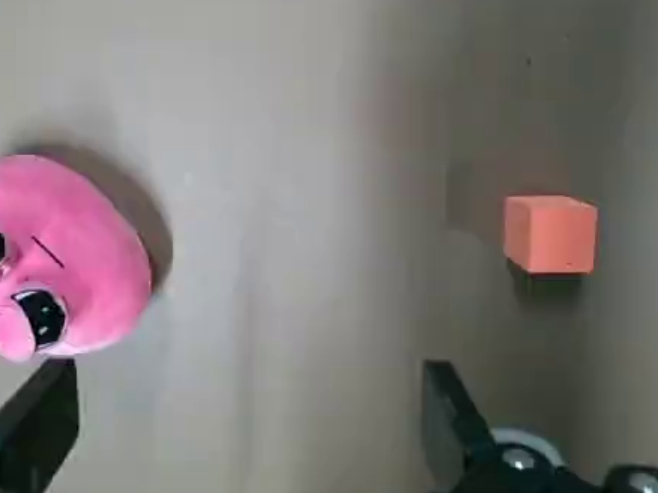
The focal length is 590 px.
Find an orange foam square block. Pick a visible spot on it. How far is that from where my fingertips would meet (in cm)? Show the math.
Where the fingertips would meet: pixel (252, 370), depth: about 15.6 cm
Orange foam square block: pixel (549, 229), depth: about 52.5 cm
Ahead = object depth - fingertip depth = 52.5 - 15.6 = 36.9 cm
Right of the fingertips: about 24.8 cm
Down from the fingertips: about -0.7 cm
Straight-line distance = sqrt(ahead^2 + right^2 + down^2) = sqrt(36.9^2 + 24.8^2 + (-0.7)^2) = 44.5 cm
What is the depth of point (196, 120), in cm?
57.2
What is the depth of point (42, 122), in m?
0.57
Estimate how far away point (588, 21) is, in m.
0.56
